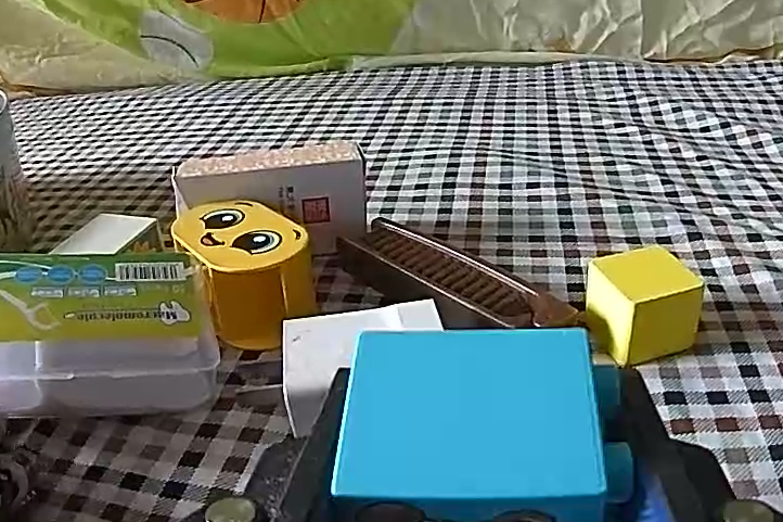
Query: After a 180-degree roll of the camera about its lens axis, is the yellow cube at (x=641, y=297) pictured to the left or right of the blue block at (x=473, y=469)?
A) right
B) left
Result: B
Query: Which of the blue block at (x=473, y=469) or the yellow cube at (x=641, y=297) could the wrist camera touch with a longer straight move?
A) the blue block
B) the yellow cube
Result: B
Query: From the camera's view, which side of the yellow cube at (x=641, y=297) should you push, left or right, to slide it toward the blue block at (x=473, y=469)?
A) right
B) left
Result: A
